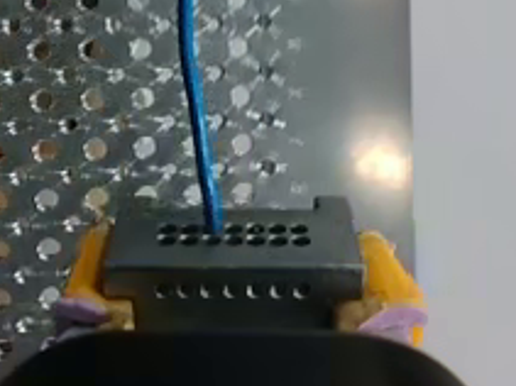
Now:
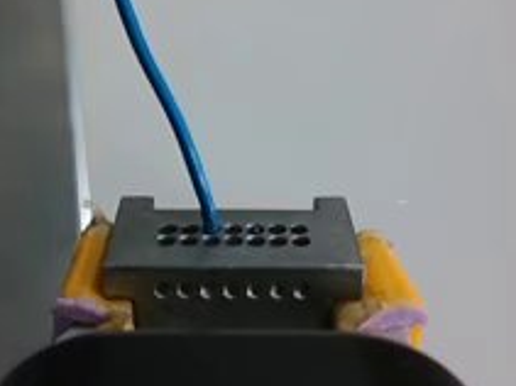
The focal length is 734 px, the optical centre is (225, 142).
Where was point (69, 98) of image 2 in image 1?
[414, 101]
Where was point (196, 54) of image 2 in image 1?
out of view
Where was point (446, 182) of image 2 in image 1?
out of view
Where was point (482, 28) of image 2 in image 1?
out of view
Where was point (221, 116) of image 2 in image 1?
out of view
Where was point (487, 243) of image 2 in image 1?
out of view
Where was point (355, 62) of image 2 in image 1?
out of view
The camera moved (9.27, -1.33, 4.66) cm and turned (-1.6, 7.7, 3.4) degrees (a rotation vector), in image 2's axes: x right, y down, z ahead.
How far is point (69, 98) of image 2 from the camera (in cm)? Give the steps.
Same point in image 1: (414, 101)
Lens distortion: small
Corrected for the turn = (414, 101) rotated by (1.6, -7.7, -3.4) degrees = (309, 74)
Parallax in x = 309 - 69 = 240 px
Pixels from centre = 309 - 225 = 84 px
Depth = (focal length * move right - pixels from centre * move ahead) / parallax = (734 * 9.27 - 84 * 4.66) / 240 = (6804.18 - 391.44) / 240 = 6412.74 / 240 = 26.7 cm
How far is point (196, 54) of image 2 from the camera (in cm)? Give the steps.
Same point in image 1: out of view, so can't triangulate
Depth by eye: about 28.1 cm
